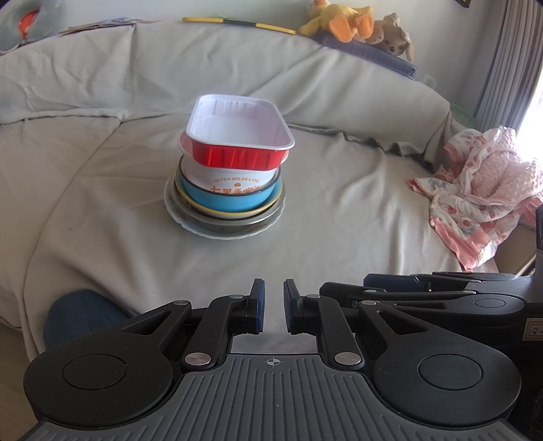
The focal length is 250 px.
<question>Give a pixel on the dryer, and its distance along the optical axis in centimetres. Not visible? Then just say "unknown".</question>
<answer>unknown</answer>
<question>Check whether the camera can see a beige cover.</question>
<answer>Yes.</answer>
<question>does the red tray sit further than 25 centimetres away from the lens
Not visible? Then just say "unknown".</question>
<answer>Yes.</answer>
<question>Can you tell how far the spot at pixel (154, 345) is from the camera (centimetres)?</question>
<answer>6.2 centimetres.</answer>
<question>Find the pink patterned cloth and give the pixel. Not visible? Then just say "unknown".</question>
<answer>(475, 196)</answer>
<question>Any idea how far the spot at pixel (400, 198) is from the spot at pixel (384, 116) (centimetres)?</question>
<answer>35.6 centimetres.</answer>
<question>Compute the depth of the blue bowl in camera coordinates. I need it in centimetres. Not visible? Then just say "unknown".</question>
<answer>30.7 centimetres.</answer>
